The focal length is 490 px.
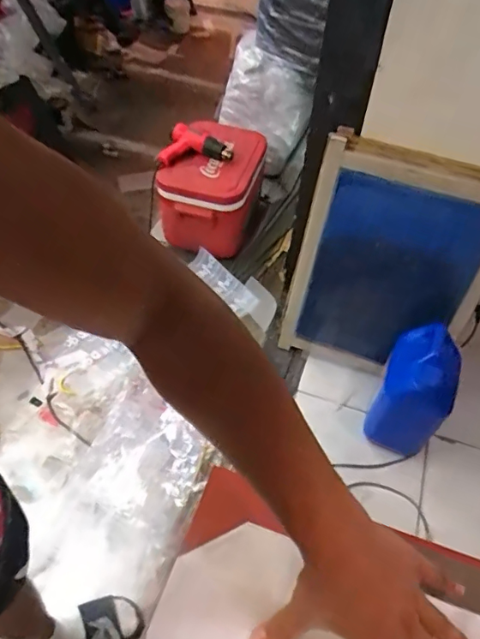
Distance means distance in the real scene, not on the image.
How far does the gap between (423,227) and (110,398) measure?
104.4cm

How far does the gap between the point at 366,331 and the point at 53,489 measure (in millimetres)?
1034

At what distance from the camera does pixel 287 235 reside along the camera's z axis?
1.679 metres

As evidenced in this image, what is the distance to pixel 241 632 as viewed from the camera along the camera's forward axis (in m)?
0.420

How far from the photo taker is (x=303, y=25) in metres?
1.658

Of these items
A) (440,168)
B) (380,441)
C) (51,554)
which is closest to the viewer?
(440,168)

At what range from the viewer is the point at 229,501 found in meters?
0.500

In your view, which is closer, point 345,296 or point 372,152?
point 372,152

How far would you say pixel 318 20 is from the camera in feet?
5.160

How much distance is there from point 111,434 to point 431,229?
1.064 meters

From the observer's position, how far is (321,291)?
1525 millimetres

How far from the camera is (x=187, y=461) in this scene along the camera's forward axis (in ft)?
4.556

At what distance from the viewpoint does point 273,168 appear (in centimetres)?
215.9

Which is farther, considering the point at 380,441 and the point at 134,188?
the point at 134,188

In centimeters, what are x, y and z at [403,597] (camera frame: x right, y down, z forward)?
(12.7, 21.7, 38.3)

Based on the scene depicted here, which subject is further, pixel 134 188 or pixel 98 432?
pixel 134 188

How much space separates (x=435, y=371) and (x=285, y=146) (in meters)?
1.256

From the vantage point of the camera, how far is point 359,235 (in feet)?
4.454

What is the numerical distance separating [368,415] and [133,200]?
1.250 metres

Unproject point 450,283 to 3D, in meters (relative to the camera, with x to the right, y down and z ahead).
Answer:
(0.561, -0.097, 1.309)

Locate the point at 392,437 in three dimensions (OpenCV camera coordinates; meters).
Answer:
(0.440, 0.341, 1.419)

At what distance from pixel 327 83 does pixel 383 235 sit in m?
0.411

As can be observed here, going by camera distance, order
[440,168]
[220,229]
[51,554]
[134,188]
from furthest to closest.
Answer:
[134,188] → [220,229] → [51,554] → [440,168]
